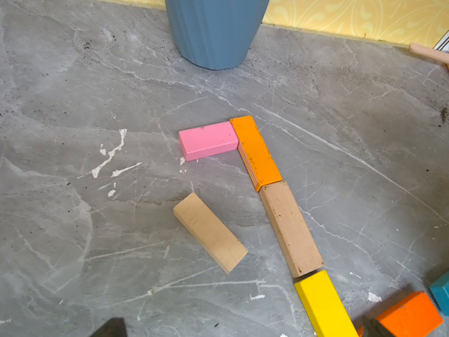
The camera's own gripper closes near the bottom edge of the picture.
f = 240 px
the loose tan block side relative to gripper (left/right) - left
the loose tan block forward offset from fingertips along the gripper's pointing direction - 4.5 in
